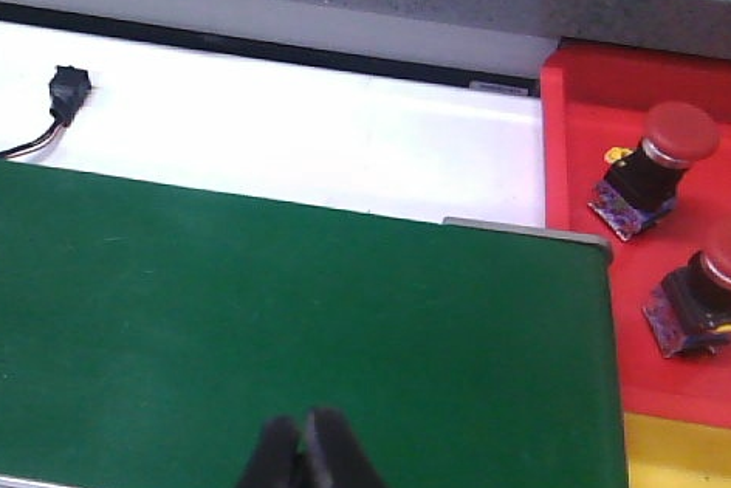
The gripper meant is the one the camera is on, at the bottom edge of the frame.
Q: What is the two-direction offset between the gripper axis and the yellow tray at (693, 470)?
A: right: 7.2 in and down: 5.8 in
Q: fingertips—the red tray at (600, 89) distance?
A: 17.5 in
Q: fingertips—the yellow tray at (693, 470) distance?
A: 12.4 in
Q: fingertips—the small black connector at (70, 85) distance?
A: 16.5 in
